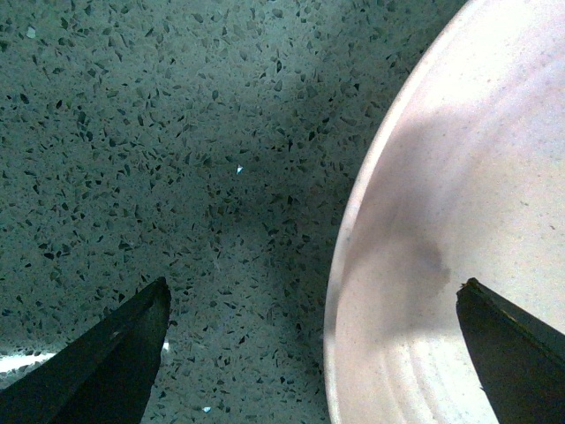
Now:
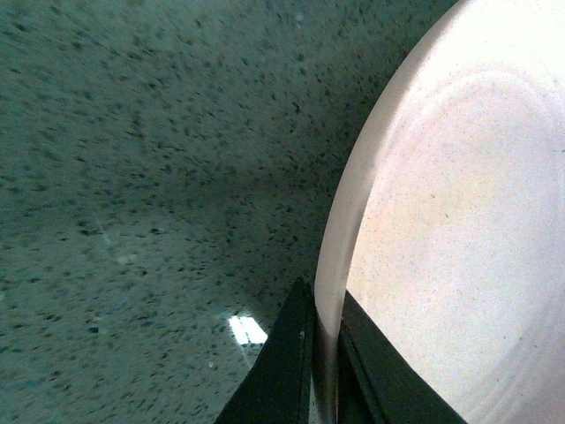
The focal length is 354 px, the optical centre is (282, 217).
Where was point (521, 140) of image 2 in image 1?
out of view
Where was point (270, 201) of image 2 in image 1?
[251, 192]
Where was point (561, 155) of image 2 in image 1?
out of view
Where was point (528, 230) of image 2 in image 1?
out of view
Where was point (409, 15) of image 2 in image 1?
out of view
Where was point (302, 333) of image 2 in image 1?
on the gripper
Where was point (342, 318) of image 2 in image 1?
on the gripper
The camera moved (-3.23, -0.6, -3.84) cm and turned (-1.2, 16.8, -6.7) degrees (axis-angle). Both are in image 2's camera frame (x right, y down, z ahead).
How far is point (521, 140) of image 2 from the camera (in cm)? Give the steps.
Match in image 1: out of view, so can't triangulate
Depth by eye ≈ 14.6 cm
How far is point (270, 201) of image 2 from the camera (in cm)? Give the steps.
Match in image 1: (251, 192)
Lens distortion: small
With the camera's turn undone = (251, 192) rotated by (1.2, -16.8, 6.7) degrees = (144, 172)
Disparity in x = 144 − 270 = -126 px
Pixels from centre = 144 − 282 = -138 px
Depth = (focal length × move right − pixels from centre × move ahead) ÷ disparity = (354 × (-3.23) − (-138) × (-3.84)) ÷ (-126) = (-1143.42 − 529.92) ÷ (-126) = -1673.34 ÷ (-126) = 13.3 cm
